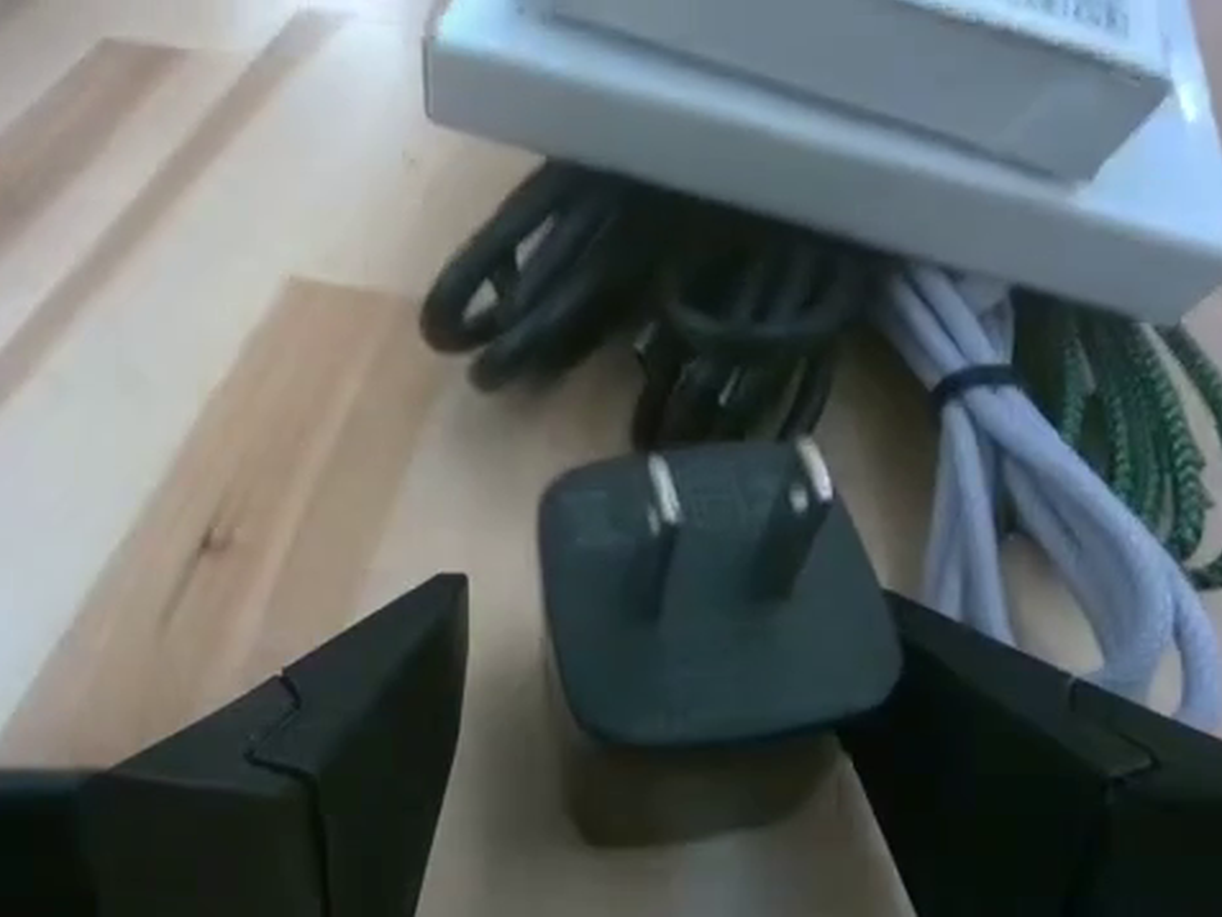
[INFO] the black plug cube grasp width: 32mm
